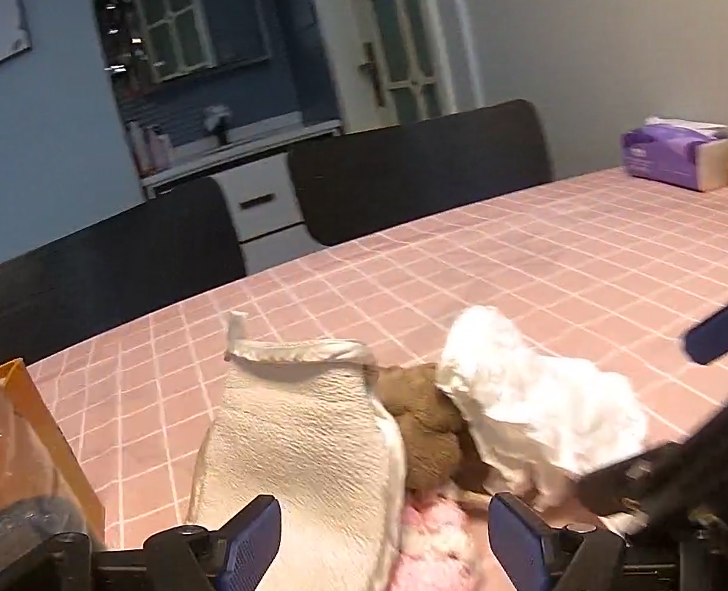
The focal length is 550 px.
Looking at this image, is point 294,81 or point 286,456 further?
point 294,81

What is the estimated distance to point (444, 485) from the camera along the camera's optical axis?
20.7 centimetres

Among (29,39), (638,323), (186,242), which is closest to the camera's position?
(638,323)

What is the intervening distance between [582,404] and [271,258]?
1.661 meters

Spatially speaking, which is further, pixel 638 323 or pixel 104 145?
pixel 104 145

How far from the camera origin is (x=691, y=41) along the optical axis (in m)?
0.587

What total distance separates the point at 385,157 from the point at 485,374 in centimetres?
56.5

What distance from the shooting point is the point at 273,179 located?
177.9 centimetres

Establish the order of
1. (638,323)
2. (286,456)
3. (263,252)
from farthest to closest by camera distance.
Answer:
1. (263,252)
2. (638,323)
3. (286,456)

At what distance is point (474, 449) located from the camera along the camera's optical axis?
210 millimetres

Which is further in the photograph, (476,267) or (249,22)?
(249,22)

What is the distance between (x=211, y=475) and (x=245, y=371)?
5.0cm

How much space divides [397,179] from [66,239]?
432 millimetres

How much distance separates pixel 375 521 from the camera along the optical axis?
0.178 m

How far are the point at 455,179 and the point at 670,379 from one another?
494 millimetres

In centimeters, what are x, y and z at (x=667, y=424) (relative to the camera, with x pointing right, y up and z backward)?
(15.4, -6.1, -24.1)

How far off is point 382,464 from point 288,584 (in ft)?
0.189

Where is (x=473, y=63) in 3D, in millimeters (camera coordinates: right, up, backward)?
(221, 496, -1064)

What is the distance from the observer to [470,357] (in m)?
0.205

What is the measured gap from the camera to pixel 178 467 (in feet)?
0.998

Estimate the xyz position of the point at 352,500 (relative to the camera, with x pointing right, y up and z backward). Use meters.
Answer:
(-0.004, -0.072, -0.184)

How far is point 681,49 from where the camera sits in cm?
60.8

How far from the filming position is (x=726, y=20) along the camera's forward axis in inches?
20.45
